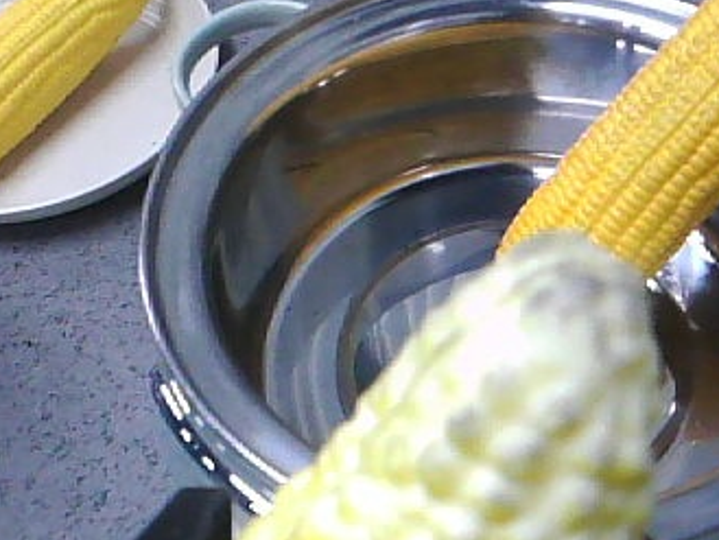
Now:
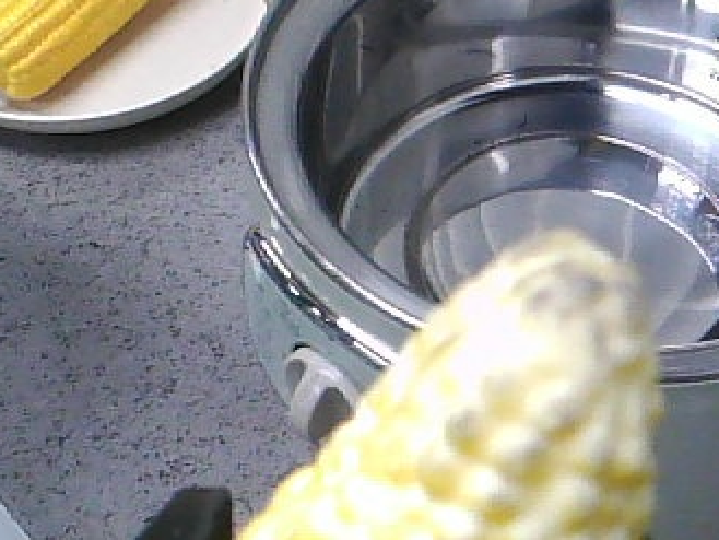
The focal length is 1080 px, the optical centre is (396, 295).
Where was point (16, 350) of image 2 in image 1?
out of view
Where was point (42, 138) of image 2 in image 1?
out of view
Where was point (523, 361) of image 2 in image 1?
moved
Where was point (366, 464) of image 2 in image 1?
moved
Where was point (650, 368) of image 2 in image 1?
moved
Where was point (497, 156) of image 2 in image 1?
[436, 246]
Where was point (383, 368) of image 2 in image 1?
hidden
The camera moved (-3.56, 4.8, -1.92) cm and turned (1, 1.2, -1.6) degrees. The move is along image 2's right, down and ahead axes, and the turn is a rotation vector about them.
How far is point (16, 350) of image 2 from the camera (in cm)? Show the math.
In image 1: out of view, so can't triangulate
Depth ≈ 46.5 cm
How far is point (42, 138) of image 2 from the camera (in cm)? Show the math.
In image 1: out of view, so can't triangulate
Depth ≈ 54.2 cm
